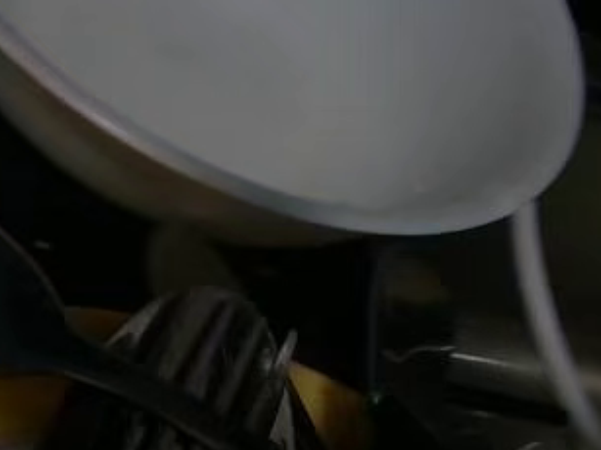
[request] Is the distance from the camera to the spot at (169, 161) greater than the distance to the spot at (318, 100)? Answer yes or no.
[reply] no
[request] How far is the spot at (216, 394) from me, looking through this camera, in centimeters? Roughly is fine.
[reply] approximately 11 cm
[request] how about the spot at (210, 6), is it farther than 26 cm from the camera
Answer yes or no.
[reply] no
